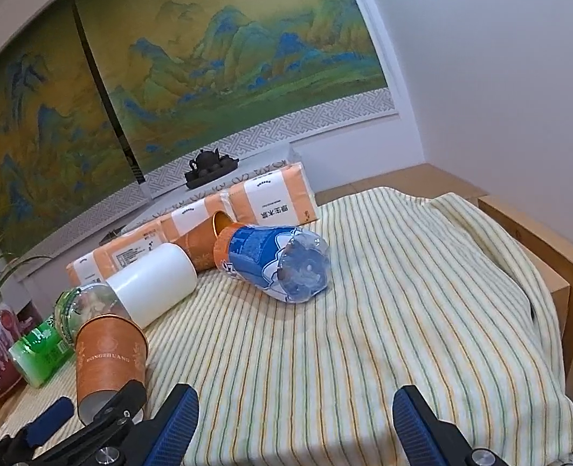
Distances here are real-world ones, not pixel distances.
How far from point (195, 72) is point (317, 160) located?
850 millimetres

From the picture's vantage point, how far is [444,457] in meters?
0.061

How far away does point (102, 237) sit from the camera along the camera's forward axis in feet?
6.411

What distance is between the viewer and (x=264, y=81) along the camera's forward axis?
5.491 ft

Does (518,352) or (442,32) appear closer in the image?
(518,352)

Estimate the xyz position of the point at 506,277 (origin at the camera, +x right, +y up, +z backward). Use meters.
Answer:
(0.189, -0.029, -0.239)

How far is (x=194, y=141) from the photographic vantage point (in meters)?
1.793

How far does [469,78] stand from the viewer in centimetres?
98.2

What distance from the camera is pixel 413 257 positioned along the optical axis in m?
0.300

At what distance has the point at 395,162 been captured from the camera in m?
1.804

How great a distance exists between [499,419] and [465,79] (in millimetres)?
1242

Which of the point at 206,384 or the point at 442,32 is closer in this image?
the point at 206,384

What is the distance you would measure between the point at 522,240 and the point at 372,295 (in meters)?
0.223

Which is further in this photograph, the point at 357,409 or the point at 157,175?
the point at 157,175

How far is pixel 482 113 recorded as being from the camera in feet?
3.271

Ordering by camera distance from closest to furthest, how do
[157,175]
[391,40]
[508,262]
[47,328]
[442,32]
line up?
[508,262] → [47,328] → [442,32] → [391,40] → [157,175]

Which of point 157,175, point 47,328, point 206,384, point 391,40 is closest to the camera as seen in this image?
point 206,384

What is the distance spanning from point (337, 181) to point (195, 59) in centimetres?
106.2

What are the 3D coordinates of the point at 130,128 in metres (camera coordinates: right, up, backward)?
(-0.907, 0.654, -1.751)

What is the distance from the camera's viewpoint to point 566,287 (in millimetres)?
209

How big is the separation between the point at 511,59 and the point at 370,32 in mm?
1052

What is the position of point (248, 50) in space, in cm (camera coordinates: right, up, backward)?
(-20.4, 100.3, -161.0)

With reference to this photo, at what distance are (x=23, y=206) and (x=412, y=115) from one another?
2618 mm
